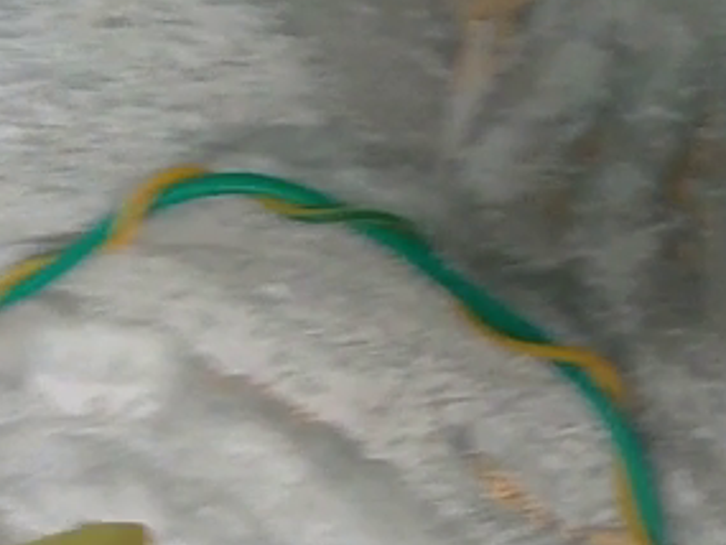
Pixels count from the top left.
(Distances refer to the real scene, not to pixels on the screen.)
**Question:** Measure how far point column 166, row 6 and point column 47, row 324 are from each other.
**Answer:** Approx. 5.2 centimetres

**Question:** How far away from the viewer does point column 403, row 77 sit?
**Answer:** Approx. 13.5 centimetres

**Question:** I'd like the distance from the camera to point column 253, row 1.
**Answer:** Approx. 14.0 centimetres

**Question:** Give the depth of point column 85, row 75 relative to the camera.
**Answer:** Approx. 14.9 centimetres

**Question:** please estimate depth for point column 166, row 6
**Answer:** Approx. 14.4 centimetres

